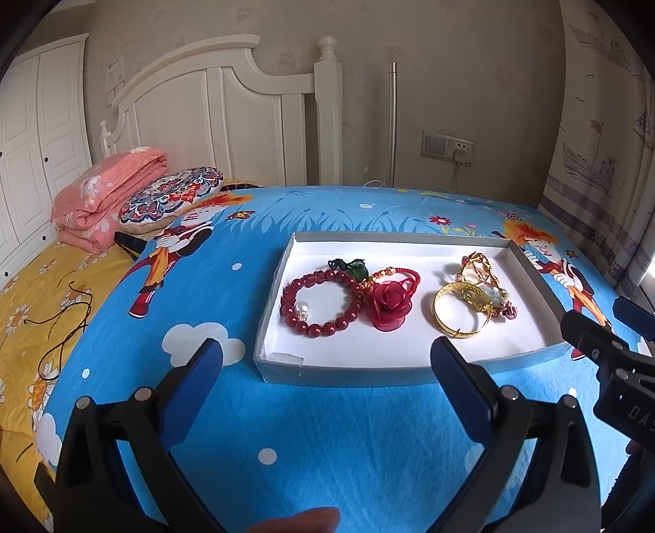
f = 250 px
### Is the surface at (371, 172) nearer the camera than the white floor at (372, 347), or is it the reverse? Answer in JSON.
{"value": "white floor at (372, 347)"}

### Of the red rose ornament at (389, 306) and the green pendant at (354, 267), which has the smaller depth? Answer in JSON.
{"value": "red rose ornament"}

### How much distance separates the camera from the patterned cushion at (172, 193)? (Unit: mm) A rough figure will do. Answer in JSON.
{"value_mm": 577}

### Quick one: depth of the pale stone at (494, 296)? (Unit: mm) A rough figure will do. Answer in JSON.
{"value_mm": 211}

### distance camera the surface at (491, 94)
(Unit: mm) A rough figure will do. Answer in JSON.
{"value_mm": 515}

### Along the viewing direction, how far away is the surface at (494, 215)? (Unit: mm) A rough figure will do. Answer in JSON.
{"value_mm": 408}

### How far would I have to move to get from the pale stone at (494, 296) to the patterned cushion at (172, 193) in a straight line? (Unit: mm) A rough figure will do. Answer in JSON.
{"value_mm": 733}

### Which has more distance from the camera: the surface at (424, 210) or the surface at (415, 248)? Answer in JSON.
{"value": "surface at (424, 210)"}

